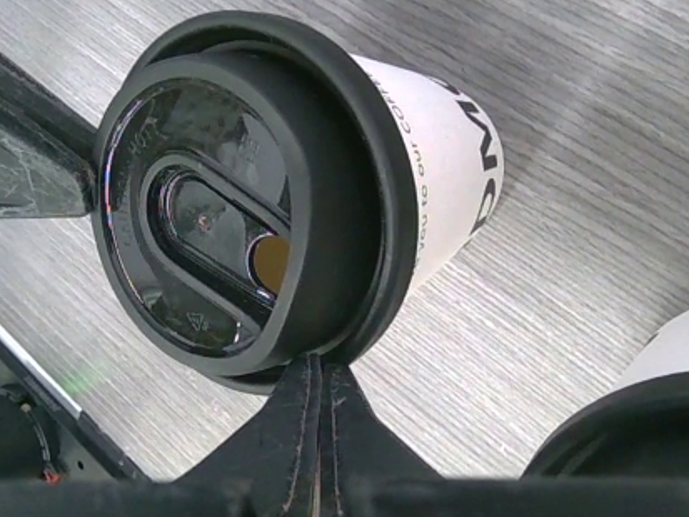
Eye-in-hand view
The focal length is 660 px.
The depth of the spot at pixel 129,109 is 15 cm.
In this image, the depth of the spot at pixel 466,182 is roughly 17 cm.
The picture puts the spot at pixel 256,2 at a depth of 27 cm.
